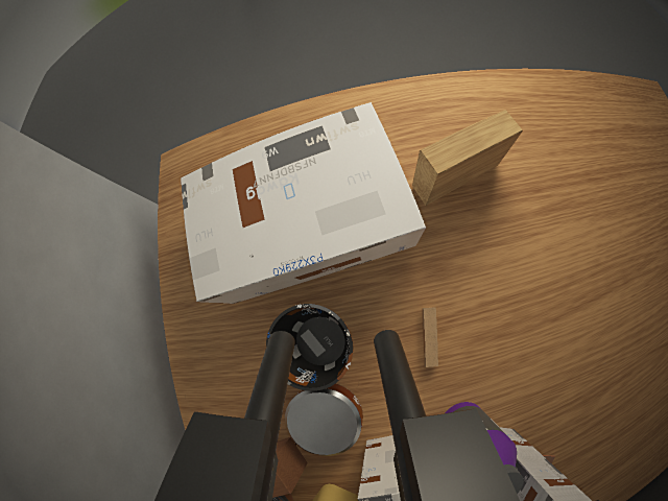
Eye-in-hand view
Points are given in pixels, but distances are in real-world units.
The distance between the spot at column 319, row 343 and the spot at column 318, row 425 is 9.3 centimetres.
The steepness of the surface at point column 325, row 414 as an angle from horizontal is 0 degrees.
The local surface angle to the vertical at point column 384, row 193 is 90 degrees.
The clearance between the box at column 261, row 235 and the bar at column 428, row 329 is 7.0 centimetres.
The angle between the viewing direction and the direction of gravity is 14 degrees.
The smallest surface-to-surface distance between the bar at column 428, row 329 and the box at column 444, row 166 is 11.9 centimetres.
